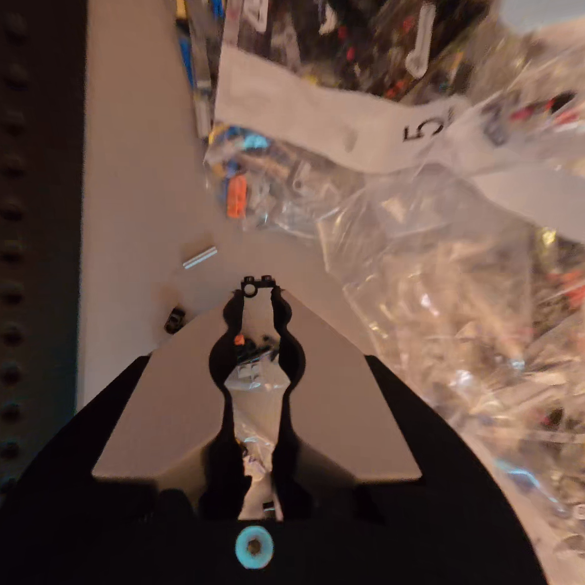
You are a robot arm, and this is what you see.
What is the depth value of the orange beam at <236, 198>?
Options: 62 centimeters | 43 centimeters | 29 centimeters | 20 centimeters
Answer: 20 centimeters
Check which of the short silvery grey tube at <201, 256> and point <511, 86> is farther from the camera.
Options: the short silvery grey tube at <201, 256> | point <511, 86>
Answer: point <511, 86>
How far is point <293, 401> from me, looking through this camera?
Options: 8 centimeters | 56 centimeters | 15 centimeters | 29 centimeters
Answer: 8 centimeters
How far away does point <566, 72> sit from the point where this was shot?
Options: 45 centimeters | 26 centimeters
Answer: 26 centimeters
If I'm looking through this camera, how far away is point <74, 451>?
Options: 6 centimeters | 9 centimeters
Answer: 6 centimeters
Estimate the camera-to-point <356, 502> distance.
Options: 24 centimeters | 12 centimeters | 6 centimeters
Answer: 6 centimeters
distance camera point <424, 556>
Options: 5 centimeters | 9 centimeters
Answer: 5 centimeters
